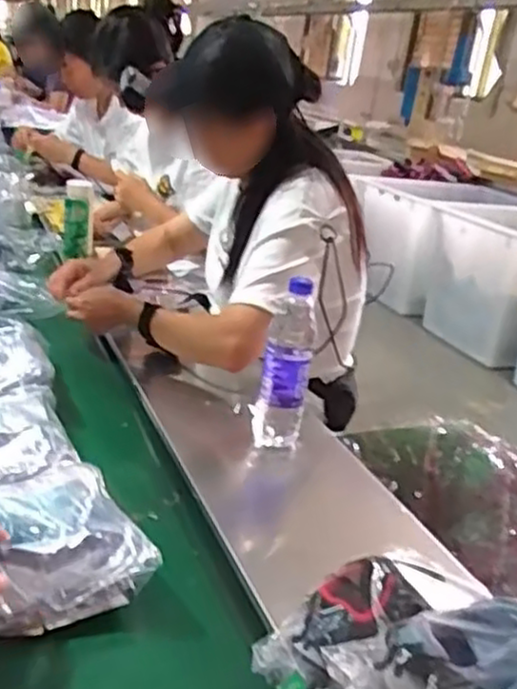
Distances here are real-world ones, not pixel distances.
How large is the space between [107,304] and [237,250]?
24.8cm

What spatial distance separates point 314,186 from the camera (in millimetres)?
1200

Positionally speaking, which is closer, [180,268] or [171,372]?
[171,372]

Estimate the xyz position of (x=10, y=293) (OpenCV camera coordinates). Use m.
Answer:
(-0.454, -0.093, 1.325)

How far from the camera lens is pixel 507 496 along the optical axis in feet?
4.179

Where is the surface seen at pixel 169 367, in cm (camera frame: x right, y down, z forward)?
(-15.4, 4.1, 125.8)

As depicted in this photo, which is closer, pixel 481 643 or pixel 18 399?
pixel 481 643

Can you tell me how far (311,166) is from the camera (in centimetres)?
122.6

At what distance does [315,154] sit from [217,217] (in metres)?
0.286

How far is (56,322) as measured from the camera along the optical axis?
143.7 cm

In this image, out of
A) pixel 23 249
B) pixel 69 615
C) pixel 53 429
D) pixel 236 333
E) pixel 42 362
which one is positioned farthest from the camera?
pixel 23 249

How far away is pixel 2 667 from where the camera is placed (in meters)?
0.600

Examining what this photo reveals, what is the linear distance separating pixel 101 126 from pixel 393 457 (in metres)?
1.828

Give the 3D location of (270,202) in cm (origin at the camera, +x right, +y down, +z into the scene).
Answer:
(1.9, -22.9, 120.9)

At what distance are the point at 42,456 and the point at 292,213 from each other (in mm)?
582

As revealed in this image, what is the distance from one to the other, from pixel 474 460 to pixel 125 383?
64.3 cm

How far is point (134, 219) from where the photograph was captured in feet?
6.611

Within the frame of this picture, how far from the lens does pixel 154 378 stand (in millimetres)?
1231

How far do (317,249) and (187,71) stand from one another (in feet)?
1.123

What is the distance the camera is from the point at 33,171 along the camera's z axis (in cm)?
254.8

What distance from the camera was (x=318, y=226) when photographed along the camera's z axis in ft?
3.857

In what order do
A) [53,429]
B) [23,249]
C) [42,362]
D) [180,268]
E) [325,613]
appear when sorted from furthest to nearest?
1. [180,268]
2. [23,249]
3. [42,362]
4. [53,429]
5. [325,613]
